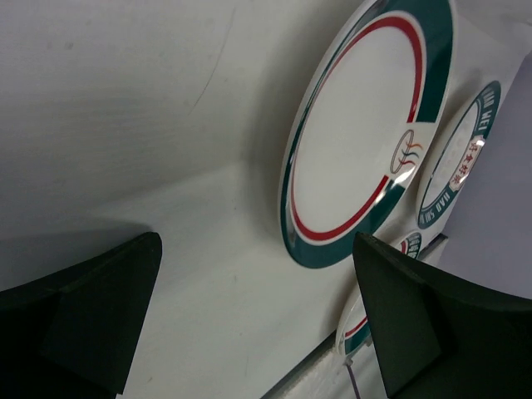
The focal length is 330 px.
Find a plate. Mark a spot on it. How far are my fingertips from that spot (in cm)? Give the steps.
Where the fingertips would meet: at (255, 239), depth ≈ 14.9 cm
Plate: at (455, 153), depth ≈ 45.3 cm
Forward = object depth − fingertip depth = 45.3 − 14.9 = 30.4 cm
Right of the fingertips ≈ 26.8 cm
Down from the fingertips ≈ -8.7 cm
Total distance = √(forward² + right² + down²) = √(30.4² + 26.8² + (-8.7)²) = 41.4 cm
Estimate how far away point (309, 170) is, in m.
0.213
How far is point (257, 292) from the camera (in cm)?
23.9
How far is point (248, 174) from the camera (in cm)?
17.4
